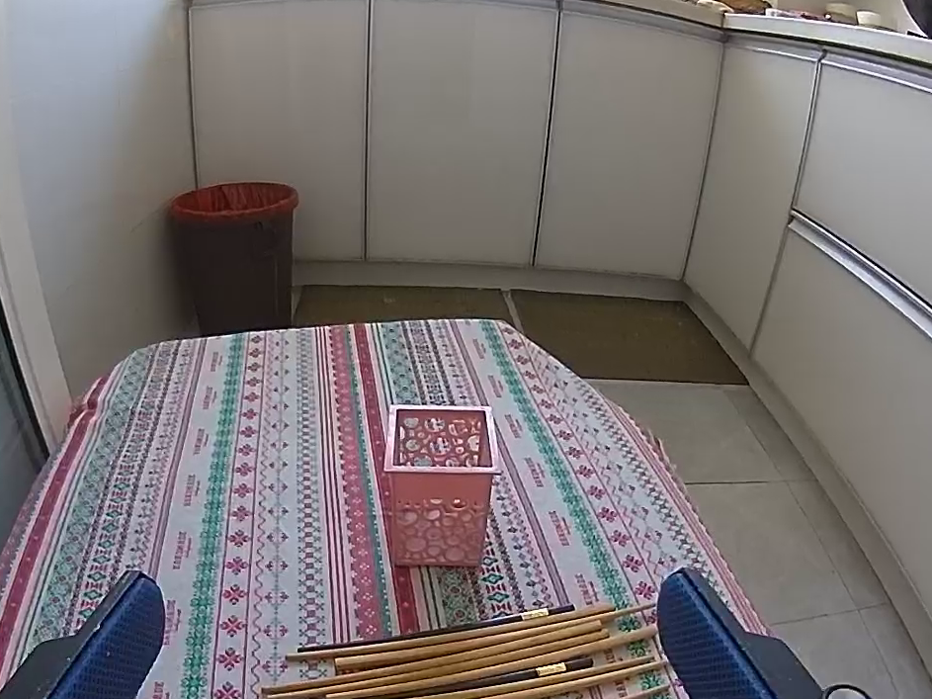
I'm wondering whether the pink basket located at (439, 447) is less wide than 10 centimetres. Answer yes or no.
yes
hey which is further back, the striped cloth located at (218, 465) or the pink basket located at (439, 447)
the striped cloth
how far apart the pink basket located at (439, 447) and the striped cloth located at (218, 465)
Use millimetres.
213 millimetres
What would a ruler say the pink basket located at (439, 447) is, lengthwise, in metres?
0.119 metres
